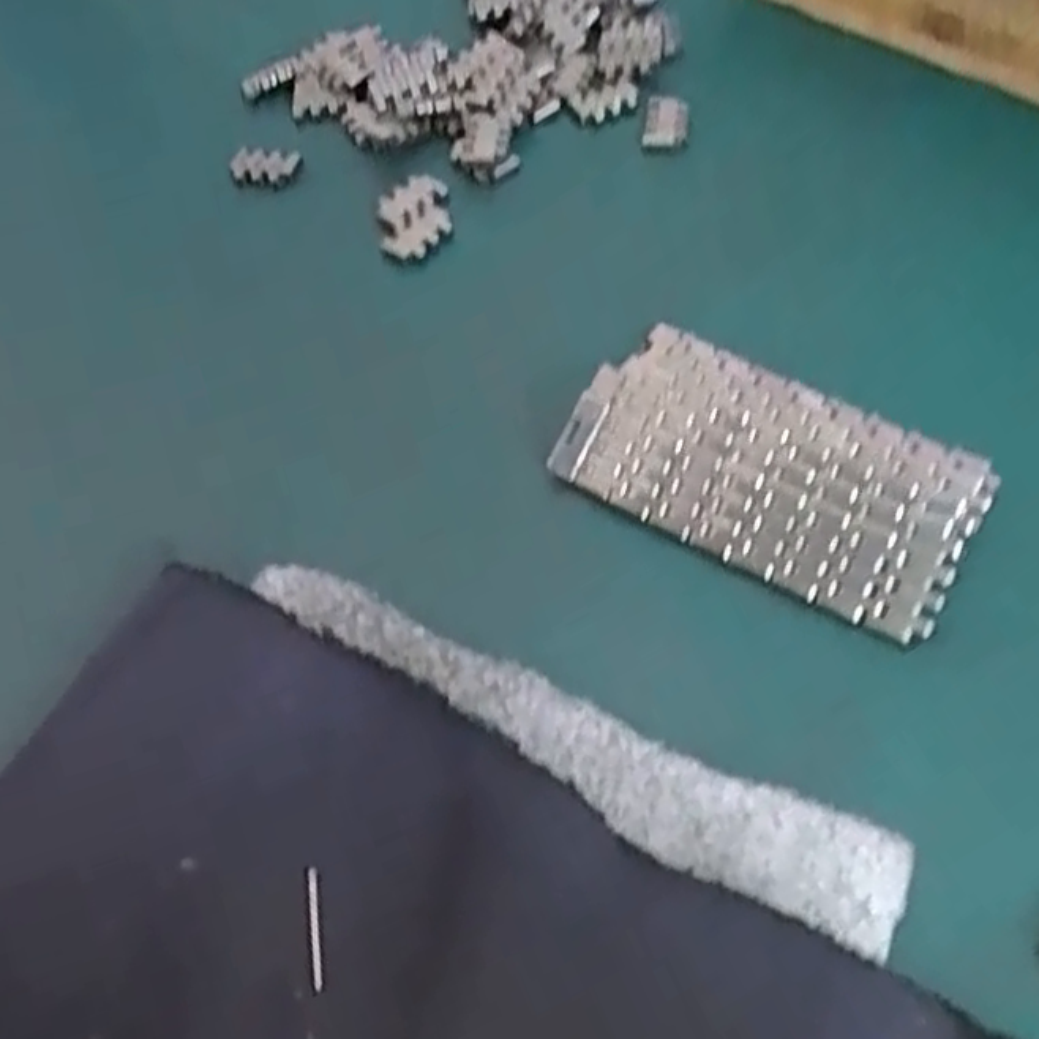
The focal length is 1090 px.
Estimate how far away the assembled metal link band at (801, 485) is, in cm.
24.1
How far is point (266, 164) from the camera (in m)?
0.32
